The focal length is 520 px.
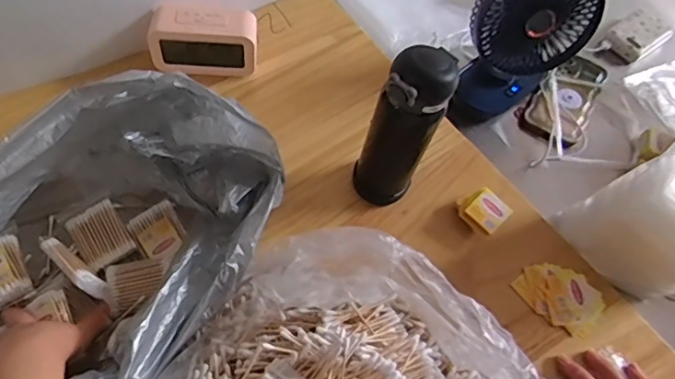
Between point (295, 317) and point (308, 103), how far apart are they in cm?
31.7

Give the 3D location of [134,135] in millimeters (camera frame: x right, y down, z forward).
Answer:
(-200, -53, 493)

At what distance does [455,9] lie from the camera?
0.886 metres

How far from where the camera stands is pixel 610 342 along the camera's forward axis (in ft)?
1.957

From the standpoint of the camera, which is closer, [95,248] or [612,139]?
[95,248]

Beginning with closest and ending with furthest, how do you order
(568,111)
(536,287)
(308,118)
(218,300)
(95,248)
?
(218,300)
(95,248)
(536,287)
(308,118)
(568,111)

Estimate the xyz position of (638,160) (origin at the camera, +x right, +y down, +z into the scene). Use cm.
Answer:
(40.8, -4.0, 77.9)

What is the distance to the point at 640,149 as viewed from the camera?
30.96 inches

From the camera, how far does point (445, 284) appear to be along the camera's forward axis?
17.76 inches

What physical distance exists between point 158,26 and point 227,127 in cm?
24.1

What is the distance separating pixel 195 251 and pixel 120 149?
0.131 m

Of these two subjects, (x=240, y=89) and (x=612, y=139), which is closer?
(x=240, y=89)

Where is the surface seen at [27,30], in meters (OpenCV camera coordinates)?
(-0.354, -0.181, 0.557)

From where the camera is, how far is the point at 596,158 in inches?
30.61

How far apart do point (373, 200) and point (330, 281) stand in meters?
0.150

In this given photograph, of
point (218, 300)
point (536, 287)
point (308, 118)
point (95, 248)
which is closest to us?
point (218, 300)

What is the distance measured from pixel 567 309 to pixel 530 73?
0.333m

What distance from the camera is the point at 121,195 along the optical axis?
59.1 cm

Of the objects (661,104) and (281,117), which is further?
(661,104)

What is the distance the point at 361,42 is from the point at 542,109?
0.916 feet

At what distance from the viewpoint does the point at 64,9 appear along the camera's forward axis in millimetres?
567

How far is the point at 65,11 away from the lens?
569mm

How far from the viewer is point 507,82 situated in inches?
31.19
